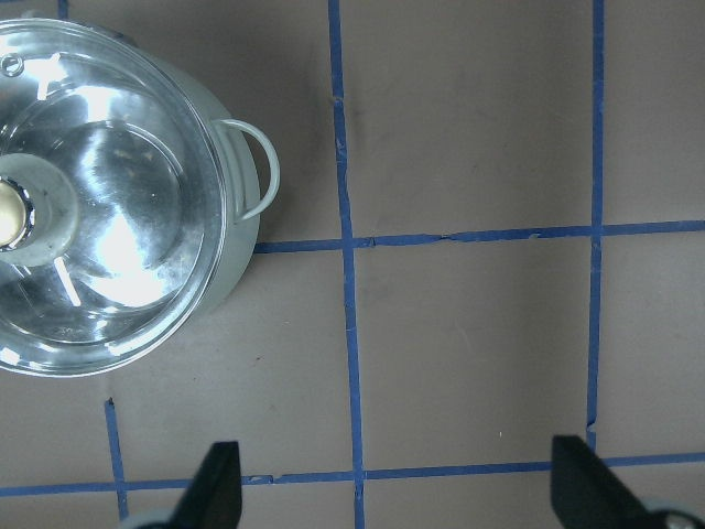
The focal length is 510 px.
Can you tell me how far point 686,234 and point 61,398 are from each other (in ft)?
2.088

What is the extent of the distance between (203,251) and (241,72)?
0.194 metres

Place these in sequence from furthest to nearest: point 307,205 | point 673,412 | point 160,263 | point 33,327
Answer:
point 673,412
point 307,205
point 160,263
point 33,327

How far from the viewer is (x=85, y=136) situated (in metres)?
0.426

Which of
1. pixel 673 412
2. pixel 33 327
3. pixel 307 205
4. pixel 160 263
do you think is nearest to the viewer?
pixel 33 327

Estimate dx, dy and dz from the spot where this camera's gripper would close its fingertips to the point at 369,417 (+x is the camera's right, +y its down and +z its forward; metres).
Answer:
(0.003, 0.096, 0.357)

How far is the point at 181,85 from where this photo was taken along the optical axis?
344mm

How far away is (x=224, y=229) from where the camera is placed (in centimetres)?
35.3

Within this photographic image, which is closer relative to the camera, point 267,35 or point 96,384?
point 267,35

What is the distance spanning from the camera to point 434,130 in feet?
1.557

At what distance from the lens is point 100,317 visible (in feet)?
1.364

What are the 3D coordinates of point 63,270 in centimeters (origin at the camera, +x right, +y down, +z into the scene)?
(-24.0, 0.5, 42.1)

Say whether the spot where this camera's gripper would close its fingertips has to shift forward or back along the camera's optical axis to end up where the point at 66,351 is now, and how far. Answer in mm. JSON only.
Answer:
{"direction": "forward", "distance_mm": 208}

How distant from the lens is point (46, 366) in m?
0.361

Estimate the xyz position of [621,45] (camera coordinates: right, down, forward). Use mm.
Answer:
(242, -199, 463)

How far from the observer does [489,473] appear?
52.7 centimetres

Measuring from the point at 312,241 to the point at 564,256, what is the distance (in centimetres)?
24.3

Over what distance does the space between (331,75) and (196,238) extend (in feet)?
0.624

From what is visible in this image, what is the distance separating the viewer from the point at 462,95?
47.0 centimetres

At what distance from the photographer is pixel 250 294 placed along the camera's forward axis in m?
0.498

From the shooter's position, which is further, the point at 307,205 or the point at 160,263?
the point at 307,205

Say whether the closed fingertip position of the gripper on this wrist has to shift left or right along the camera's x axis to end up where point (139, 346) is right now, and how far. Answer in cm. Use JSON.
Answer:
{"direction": "left", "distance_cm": 16.3}

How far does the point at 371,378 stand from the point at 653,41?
1.342ft

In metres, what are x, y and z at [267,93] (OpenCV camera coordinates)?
(-0.080, -0.157, 0.469)

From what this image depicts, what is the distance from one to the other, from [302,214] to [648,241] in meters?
0.332

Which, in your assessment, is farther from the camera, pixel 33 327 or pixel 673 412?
pixel 673 412

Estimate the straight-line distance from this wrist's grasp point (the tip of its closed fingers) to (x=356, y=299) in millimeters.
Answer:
340
